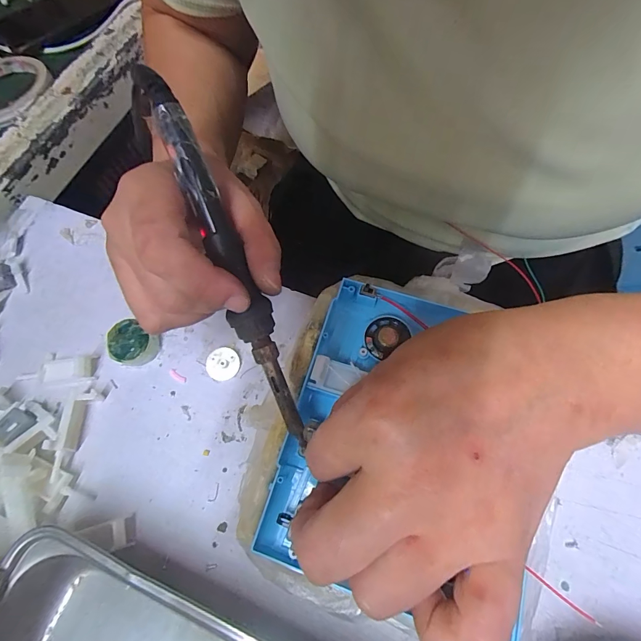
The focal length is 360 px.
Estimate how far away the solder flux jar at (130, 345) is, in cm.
26.6
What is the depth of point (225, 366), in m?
0.26
